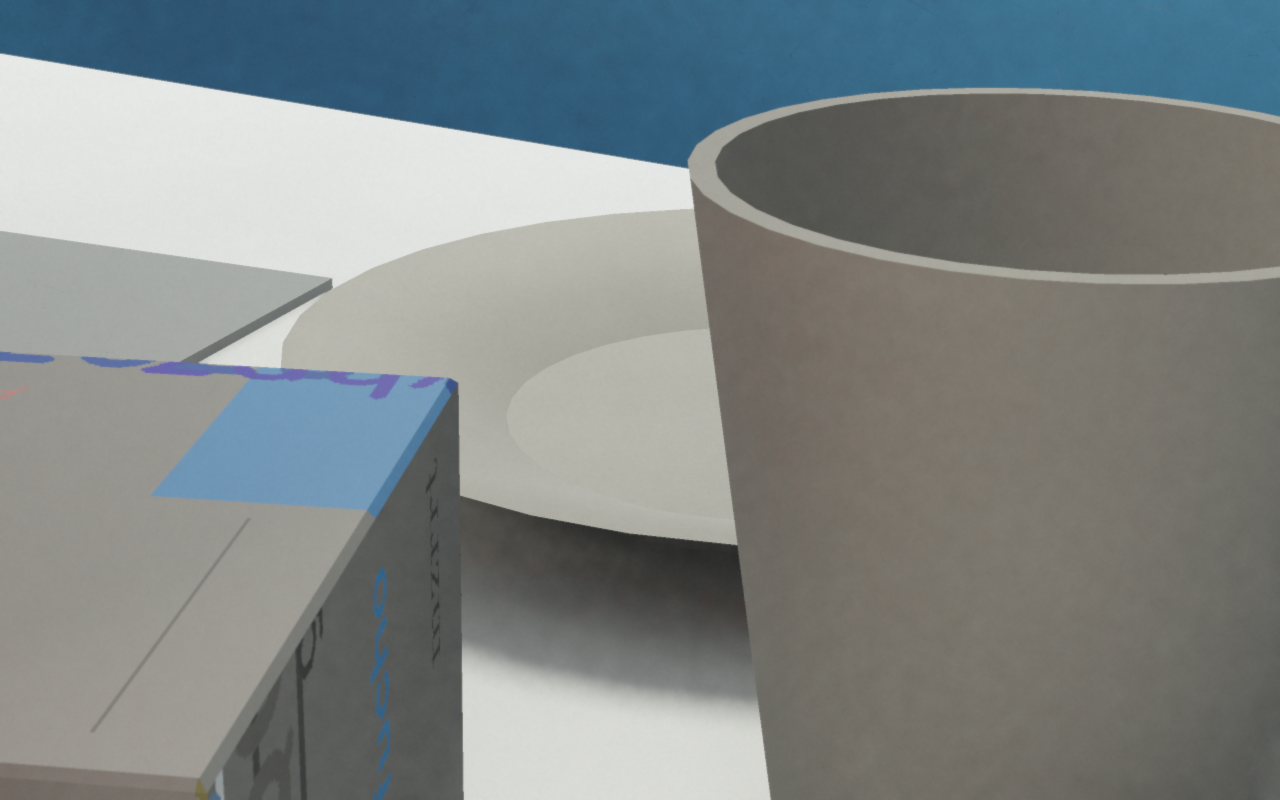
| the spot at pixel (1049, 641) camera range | 25.2cm. |
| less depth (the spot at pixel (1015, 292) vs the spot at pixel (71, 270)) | The spot at pixel (1015, 292). |
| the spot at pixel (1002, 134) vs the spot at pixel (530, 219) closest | The spot at pixel (1002, 134). |
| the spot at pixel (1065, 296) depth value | 23.4cm. |
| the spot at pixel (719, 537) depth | 34.5cm. |
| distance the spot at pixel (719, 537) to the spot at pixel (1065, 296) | 11.8cm. |
